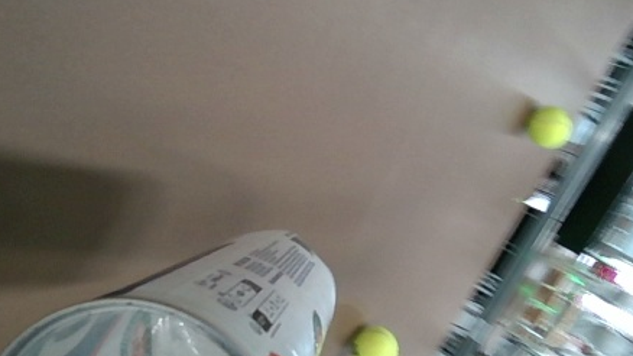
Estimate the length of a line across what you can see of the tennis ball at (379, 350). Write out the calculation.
Physical span ≈ 6.5 cm
Endpoints: (353, 350), (398, 350)
Span in pixels = 398 - 353 = 45 px
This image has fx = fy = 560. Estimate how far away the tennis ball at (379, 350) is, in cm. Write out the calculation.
Depth = focal length × physical span / span in pixels = 560 × 6.5 / 45 = 80.9 cm
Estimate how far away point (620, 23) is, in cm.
108.1
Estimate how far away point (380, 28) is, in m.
0.450
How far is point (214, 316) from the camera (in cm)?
14.3
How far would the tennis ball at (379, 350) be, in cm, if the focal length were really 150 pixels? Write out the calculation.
Depth = focal length × physical span / span in pixels = 150 × 6.5 / 45 = 21.7 cm
